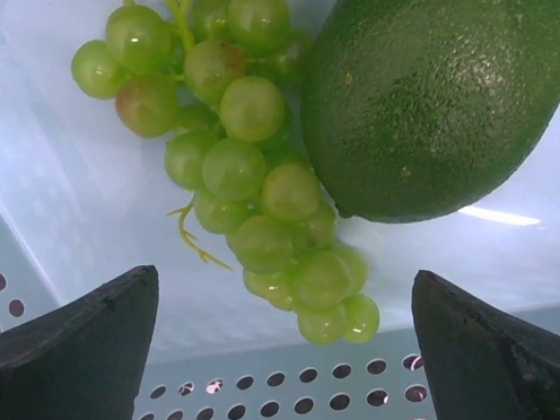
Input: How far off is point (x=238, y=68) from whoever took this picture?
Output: 14.4 centimetres.
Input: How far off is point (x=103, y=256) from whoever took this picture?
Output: 22.2 centimetres.
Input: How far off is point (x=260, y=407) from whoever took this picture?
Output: 20.1 centimetres.
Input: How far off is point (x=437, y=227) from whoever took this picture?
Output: 18.5 centimetres.
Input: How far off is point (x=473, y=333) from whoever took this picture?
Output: 9.9 centimetres.
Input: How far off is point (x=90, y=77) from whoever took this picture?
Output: 15.4 centimetres.
